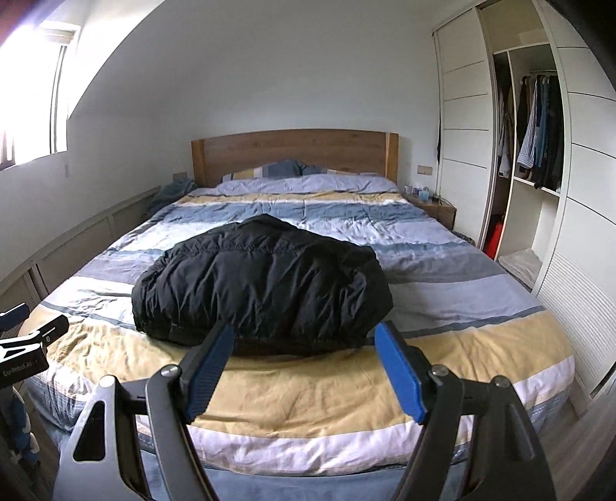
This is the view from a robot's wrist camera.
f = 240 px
the bedside table seen at column 435, row 210 distance from lens: 6 feet
nearer to lens (the jacket seen at column 266, row 285 / the headboard seen at column 292, row 153): The jacket
depth to pixel column 233, row 197: 5 feet
front-most of pixel column 433, row 167, the bed seen at column 481, row 347: The bed seen at column 481, row 347
